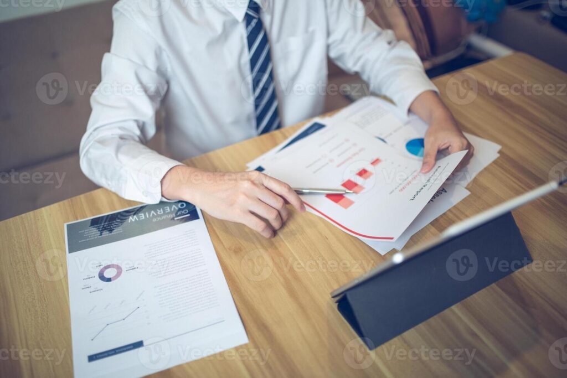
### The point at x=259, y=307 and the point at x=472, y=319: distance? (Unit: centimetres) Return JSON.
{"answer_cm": 24.2}

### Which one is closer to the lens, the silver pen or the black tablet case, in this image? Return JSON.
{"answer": "black tablet case"}

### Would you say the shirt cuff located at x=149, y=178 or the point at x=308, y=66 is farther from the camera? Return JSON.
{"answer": "point at x=308, y=66"}

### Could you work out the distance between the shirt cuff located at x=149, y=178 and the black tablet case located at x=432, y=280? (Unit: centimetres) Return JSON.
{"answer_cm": 38.8}

